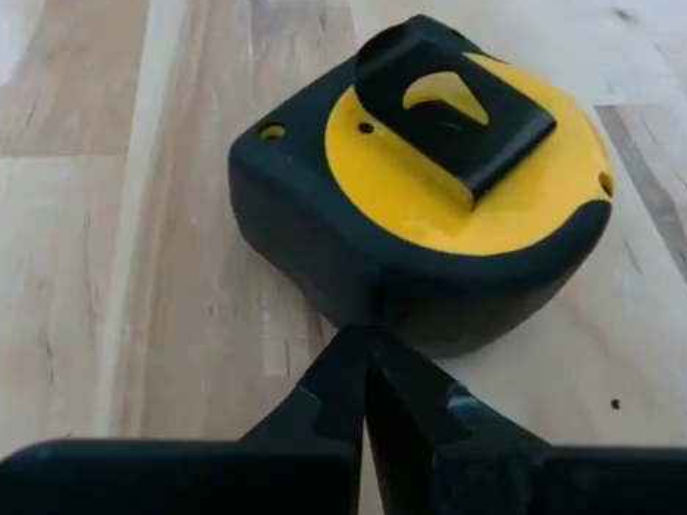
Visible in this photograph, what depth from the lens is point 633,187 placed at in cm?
17.4

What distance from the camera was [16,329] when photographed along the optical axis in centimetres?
12.1

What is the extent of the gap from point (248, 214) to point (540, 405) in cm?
9.2

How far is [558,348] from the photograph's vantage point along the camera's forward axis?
13.8 centimetres

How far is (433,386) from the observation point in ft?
0.24

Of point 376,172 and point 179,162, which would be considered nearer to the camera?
point 376,172

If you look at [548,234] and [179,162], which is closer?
[548,234]

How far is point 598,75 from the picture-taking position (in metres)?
0.20

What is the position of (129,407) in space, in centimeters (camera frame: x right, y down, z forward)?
(-5.4, 3.8, 11.5)

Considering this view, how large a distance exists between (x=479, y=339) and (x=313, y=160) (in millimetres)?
58

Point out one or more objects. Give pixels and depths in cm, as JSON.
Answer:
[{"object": "tape measure", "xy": [426, 184], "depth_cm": 10.0}]

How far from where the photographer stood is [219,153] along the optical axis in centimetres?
16.1

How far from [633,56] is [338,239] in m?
0.19

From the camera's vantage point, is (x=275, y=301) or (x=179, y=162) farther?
(x=179, y=162)

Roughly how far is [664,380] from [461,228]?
0.283 feet

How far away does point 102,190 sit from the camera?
0.15 metres

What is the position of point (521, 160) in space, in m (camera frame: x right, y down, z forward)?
(0.037, -0.020, 0.101)

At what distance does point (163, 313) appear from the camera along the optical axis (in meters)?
0.13
